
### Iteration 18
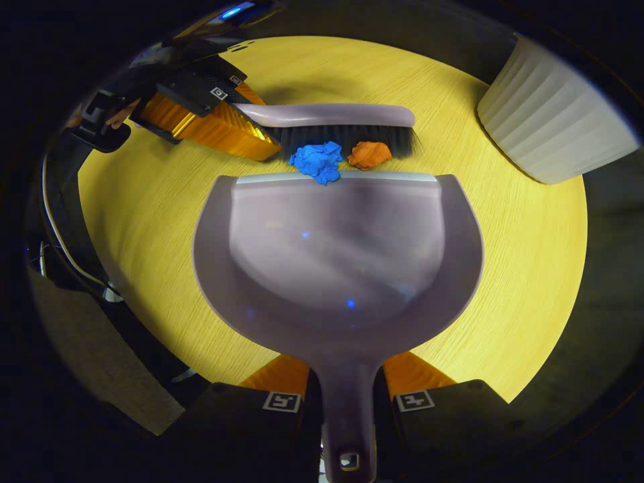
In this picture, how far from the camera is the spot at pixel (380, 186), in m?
0.180 m.

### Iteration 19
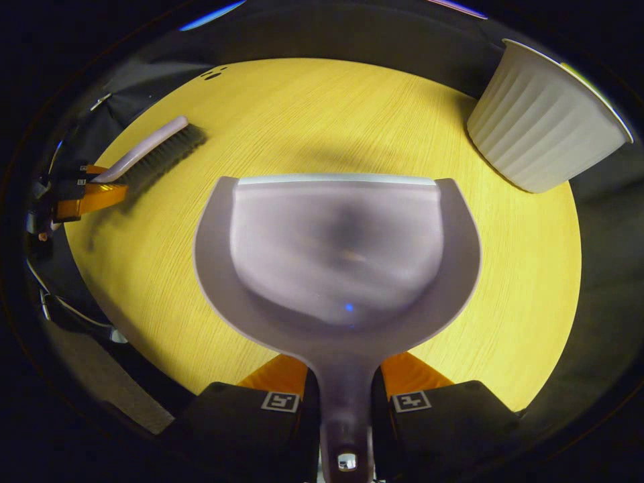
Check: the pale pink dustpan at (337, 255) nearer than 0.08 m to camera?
no
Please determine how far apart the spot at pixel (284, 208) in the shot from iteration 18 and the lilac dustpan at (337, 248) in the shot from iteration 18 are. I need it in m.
~0.061 m
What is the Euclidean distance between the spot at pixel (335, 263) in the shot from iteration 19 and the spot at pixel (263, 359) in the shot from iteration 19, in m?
Approximately 0.119 m.
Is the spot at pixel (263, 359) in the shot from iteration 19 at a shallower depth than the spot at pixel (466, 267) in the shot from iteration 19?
no
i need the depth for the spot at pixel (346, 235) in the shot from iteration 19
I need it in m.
That's 0.172 m.
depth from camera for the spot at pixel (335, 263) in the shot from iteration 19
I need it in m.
Roughly 0.169 m from the viewpoint.
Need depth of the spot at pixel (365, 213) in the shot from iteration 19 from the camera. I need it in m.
Around 0.171 m.
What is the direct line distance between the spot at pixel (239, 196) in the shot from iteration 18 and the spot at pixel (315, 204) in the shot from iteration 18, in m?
approx 0.074 m
